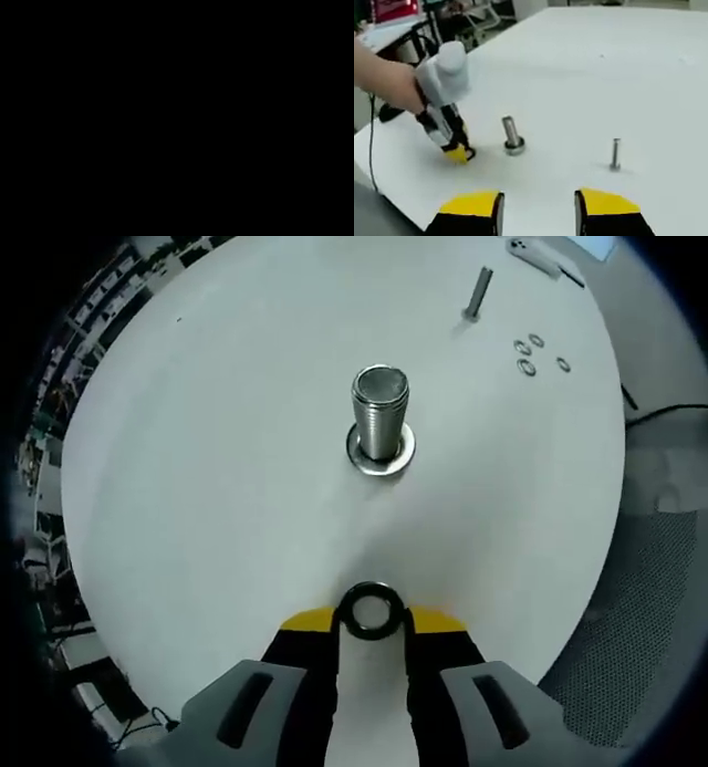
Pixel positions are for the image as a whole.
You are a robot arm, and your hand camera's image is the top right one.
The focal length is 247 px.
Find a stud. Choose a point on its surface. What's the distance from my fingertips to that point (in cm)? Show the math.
Where the fingertips would meet: pixel (550, 184), depth ~ 12.8 cm
Stud: pixel (512, 132), depth ~ 39.2 cm
Forward = object depth - fingertip depth = 39.2 - 12.8 = 26.4 cm
Right of the fingertips ~ -3.9 cm
Down from the fingertips ~ 2.5 cm
Distance = sqrt(forward**2 + right**2 + down**2) = sqrt(26.4**2 + (-3.9)**2 + 2.5**2) = 26.8 cm
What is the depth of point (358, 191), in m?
0.318
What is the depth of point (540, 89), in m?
0.574
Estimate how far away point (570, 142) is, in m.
0.405
